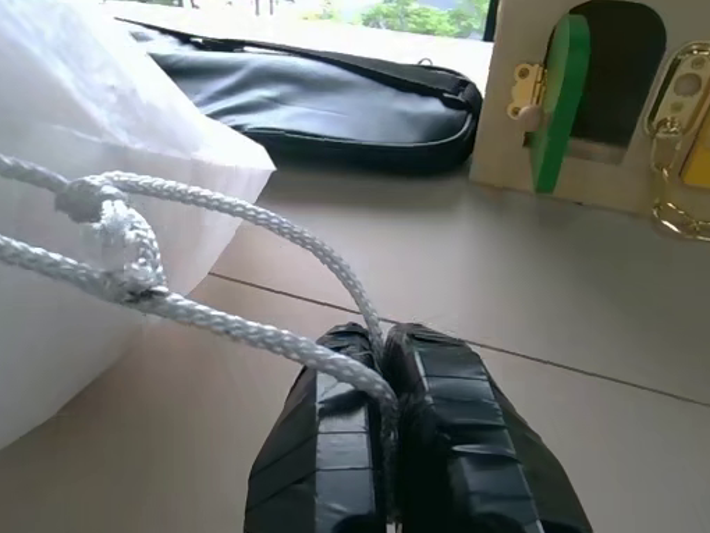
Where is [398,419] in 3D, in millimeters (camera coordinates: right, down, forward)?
(6, 20, 72)

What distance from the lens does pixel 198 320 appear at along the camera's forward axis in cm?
6.6

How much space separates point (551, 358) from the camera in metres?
0.22

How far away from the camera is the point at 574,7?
24.8cm

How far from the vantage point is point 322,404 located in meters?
0.07

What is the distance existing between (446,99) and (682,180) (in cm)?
12.6

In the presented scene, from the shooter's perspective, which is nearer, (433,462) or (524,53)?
(433,462)

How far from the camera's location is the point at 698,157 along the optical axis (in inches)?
10.45

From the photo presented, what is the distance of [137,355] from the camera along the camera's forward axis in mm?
201

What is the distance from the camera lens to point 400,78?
329 mm

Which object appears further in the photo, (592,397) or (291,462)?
(592,397)

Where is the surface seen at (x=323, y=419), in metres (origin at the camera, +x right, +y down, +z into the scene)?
(-0.004, 0.018, 0.064)

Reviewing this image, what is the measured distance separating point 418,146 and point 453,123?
0.03 metres

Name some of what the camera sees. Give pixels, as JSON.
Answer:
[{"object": "white cord", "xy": [215, 203]}]

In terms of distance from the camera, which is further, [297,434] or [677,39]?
[677,39]

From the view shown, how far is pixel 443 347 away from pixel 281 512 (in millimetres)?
34

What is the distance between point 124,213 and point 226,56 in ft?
1.03

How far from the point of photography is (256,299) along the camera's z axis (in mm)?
237
